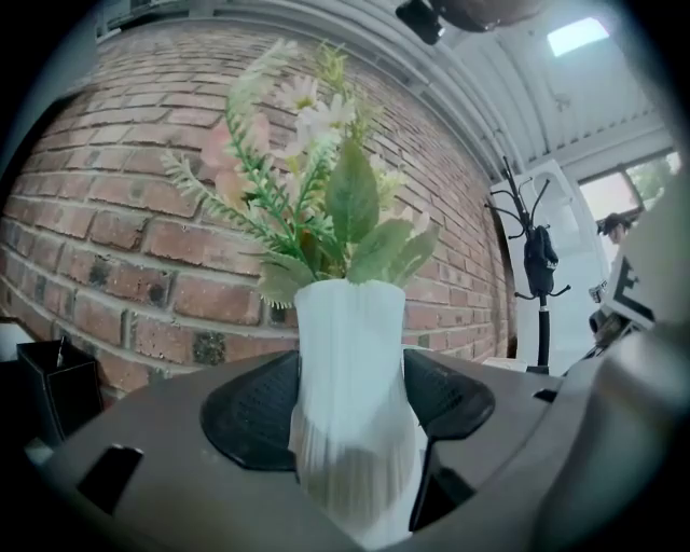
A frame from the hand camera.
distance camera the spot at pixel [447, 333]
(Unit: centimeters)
Approx. 36.8 cm
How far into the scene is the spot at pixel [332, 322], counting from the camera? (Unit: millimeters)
Approx. 74 mm
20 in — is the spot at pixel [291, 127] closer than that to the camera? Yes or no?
Yes
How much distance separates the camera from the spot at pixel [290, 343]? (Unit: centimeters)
Approx. 19.5 cm
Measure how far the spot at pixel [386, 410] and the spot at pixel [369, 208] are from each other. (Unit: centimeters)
Approx. 10.4 cm
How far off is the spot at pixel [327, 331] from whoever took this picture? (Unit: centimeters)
Approx. 7.5 cm
